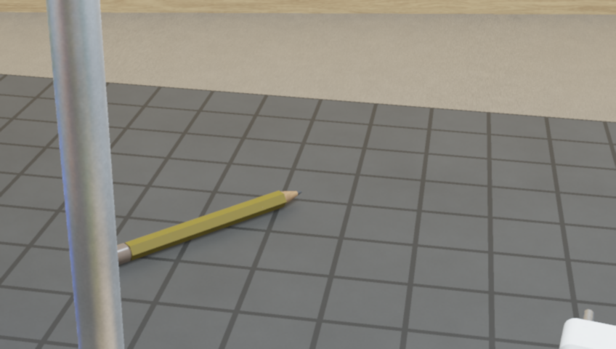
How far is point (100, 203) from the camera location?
26.9 centimetres

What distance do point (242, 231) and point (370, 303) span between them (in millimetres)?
84

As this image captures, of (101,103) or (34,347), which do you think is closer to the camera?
(101,103)

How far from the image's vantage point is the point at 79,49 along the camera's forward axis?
249 mm

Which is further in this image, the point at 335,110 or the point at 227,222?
the point at 335,110

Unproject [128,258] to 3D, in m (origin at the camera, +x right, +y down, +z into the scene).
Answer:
(-0.080, 0.038, 0.448)

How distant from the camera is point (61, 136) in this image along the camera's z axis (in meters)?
0.26

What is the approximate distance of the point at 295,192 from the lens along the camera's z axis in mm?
506

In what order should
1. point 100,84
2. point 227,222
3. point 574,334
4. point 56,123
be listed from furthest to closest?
point 56,123, point 227,222, point 574,334, point 100,84

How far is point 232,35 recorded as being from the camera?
273.5 cm

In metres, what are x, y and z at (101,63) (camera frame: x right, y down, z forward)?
(-0.053, -0.028, 0.256)

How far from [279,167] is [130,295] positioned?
0.470 feet

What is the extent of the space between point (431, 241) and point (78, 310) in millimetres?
228

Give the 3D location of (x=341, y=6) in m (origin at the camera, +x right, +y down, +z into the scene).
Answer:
(0.099, -0.492, 2.935)

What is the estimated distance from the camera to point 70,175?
0.27 meters

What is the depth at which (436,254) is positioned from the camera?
464mm

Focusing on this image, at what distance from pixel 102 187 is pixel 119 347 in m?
0.05

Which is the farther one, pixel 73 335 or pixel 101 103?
pixel 73 335

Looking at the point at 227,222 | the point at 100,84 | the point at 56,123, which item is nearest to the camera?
the point at 100,84

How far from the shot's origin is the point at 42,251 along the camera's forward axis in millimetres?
458

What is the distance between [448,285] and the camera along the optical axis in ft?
1.44

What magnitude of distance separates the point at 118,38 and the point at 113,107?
213.5 centimetres

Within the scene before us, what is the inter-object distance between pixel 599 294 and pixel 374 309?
101 millimetres
